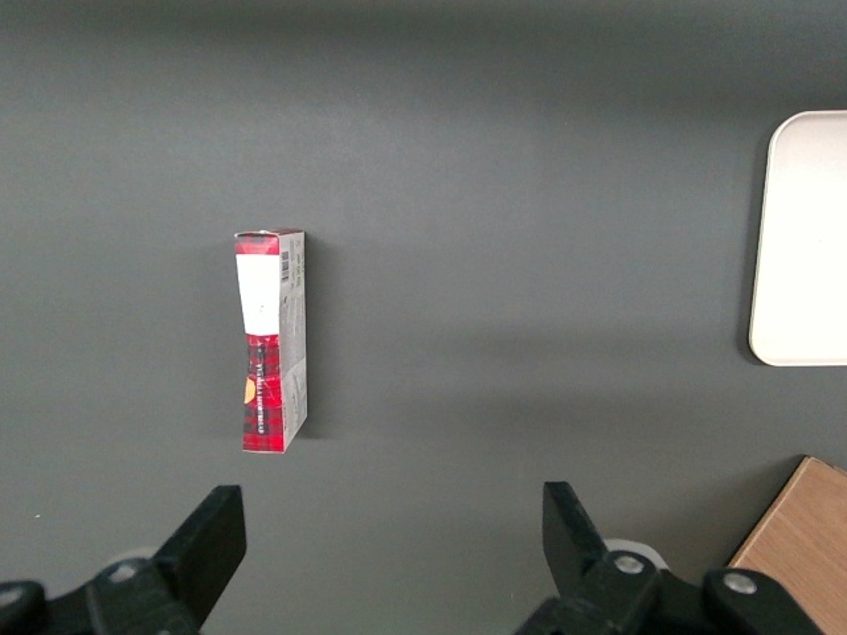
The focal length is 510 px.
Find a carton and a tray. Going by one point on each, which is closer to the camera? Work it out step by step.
Carton: pixel (271, 341), depth: about 45.2 cm
Tray: pixel (781, 266), depth: about 54.1 cm
Comparison: 45.2 < 54.1
Closer to the camera: carton
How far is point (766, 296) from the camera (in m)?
0.546
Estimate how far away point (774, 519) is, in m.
0.572
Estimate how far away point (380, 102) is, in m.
0.509
